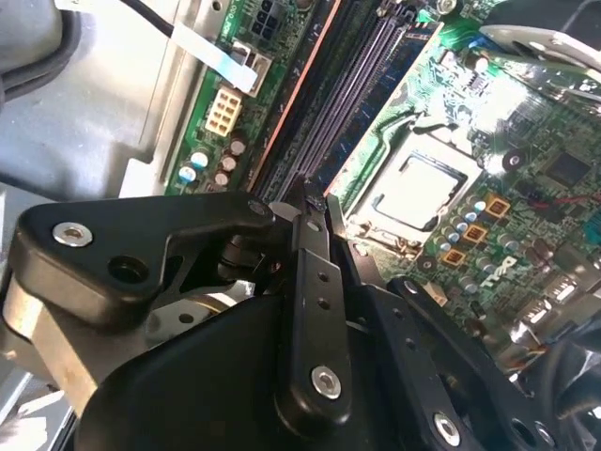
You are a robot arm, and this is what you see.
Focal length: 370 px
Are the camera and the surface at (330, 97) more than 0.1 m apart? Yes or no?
yes
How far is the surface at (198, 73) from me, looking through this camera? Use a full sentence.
From the viewpoint of this photo, the surface at (198, 73) is 0.172 m away.
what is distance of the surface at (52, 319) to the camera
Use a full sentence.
The picture puts the surface at (52, 319) at a depth of 0.065 m.
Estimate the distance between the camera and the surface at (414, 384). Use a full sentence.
From the viewpoint of this photo, the surface at (414, 384) is 0.071 m away.
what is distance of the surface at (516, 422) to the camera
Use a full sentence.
Along the camera's viewing axis, the surface at (516, 422) is 0.079 m out.
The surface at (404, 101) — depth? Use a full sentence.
The estimated depth of the surface at (404, 101) from the camera is 0.172 m.
